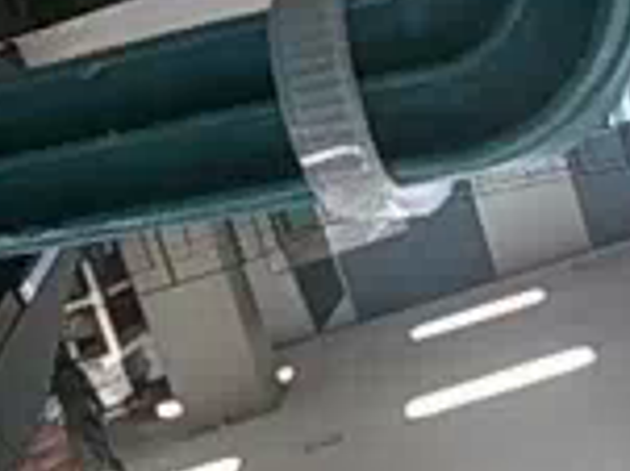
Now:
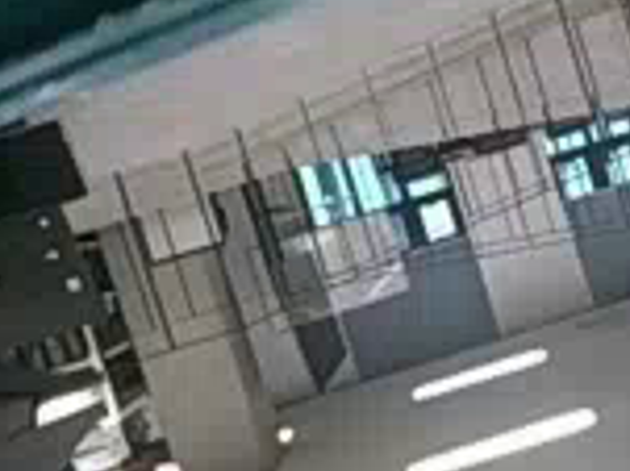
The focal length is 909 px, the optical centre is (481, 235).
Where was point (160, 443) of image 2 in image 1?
[161, 381]
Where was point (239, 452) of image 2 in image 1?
[240, 390]
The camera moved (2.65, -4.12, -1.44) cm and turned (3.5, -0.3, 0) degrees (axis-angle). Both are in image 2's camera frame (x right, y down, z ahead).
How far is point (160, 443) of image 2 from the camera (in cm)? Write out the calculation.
Same point in image 1: (161, 381)
Lens distortion: small
Corrected for the turn = (161, 381) rotated by (-3.5, 0.3, 0) degrees = (163, 438)
Disparity in y = 438 − 443 = -5 px, too small to triangulate
Depth by eye ≈ 683.9 cm
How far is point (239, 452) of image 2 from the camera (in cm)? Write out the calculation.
Same point in image 1: (240, 390)
Lens distortion: small
Corrected for the turn = (240, 390) rotated by (-3.5, 0.3, 0) degrees = (242, 448)
Disparity in y = 448 − 452 = -4 px, too small to triangulate
Depth by eye ≈ 676.9 cm
